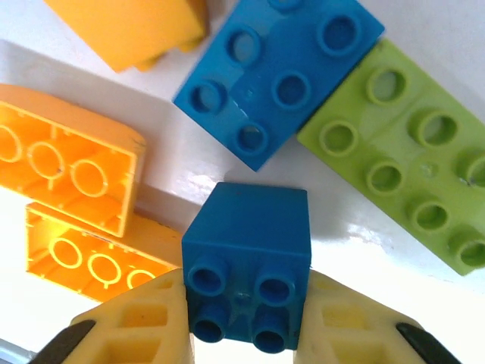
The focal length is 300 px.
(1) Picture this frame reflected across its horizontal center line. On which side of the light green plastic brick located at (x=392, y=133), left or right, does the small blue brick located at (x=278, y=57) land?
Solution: left
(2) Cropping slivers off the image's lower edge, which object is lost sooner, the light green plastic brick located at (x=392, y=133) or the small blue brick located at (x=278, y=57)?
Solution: the light green plastic brick
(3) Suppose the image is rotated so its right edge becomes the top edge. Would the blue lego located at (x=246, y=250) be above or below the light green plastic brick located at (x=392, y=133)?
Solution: below
